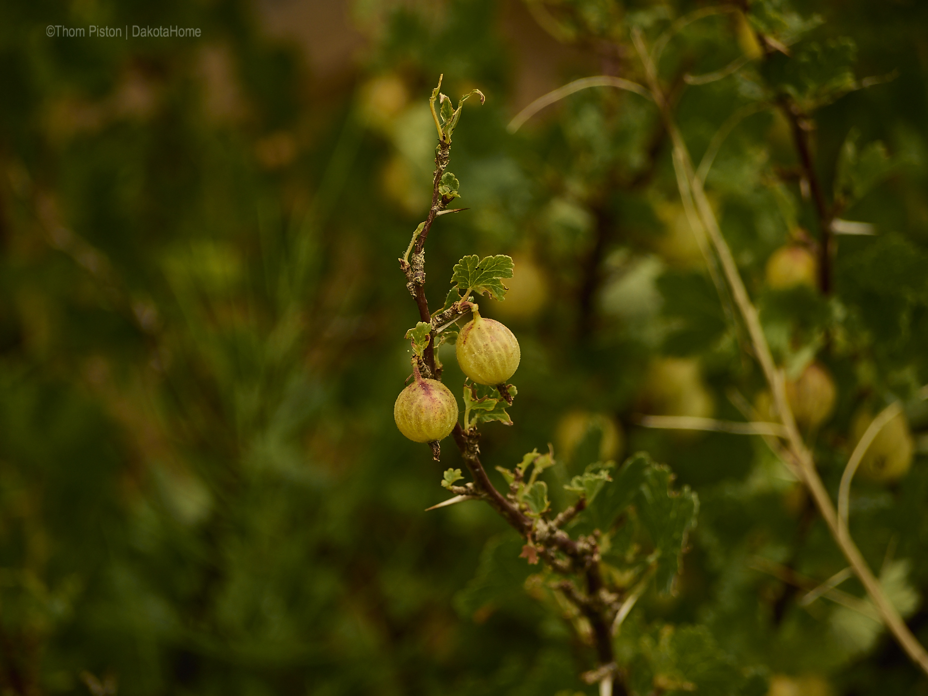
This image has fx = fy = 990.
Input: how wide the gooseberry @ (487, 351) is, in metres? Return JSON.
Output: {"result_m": 0.014}
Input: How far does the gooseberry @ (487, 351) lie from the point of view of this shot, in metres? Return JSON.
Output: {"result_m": 0.223}
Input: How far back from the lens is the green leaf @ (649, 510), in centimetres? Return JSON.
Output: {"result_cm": 27.2}
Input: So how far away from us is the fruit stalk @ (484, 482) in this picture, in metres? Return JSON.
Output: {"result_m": 0.234}
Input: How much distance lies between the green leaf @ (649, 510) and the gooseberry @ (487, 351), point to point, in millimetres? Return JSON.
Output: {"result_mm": 80}
